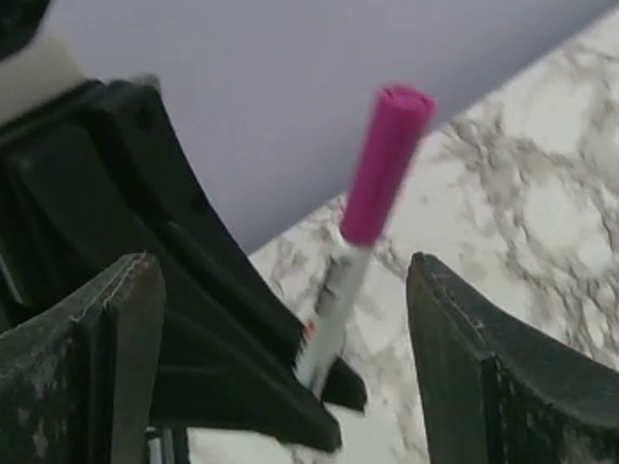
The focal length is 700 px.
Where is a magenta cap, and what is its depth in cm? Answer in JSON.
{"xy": [403, 112], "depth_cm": 13.8}
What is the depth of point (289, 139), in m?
0.724
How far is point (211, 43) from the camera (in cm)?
65.9
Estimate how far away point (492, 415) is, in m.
0.078
